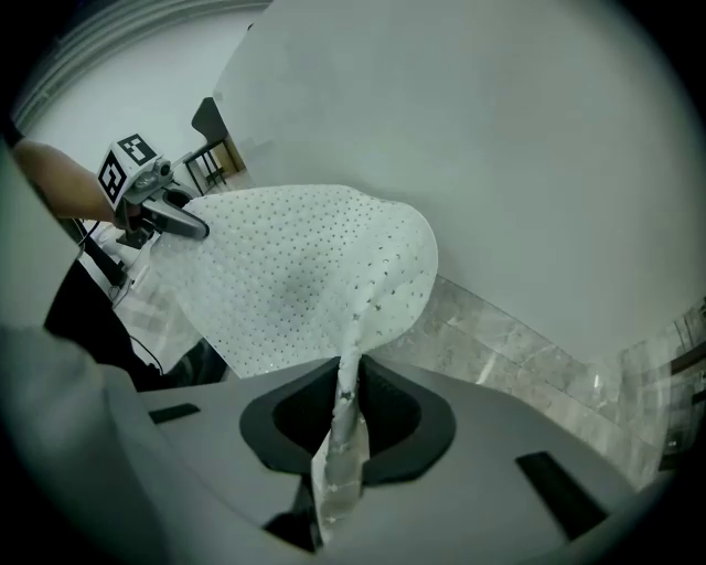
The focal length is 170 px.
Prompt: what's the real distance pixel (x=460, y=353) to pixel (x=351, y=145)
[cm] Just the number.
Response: 44.2

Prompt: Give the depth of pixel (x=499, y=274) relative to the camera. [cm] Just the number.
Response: 24.8

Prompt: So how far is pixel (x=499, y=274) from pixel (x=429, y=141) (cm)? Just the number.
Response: 25.0

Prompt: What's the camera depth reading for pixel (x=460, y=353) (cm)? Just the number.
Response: 26.6

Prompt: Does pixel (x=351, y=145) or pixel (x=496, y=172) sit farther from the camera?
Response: pixel (x=351, y=145)

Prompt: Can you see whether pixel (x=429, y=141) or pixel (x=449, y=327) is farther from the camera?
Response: pixel (x=449, y=327)

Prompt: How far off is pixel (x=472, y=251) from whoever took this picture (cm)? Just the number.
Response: 26.2

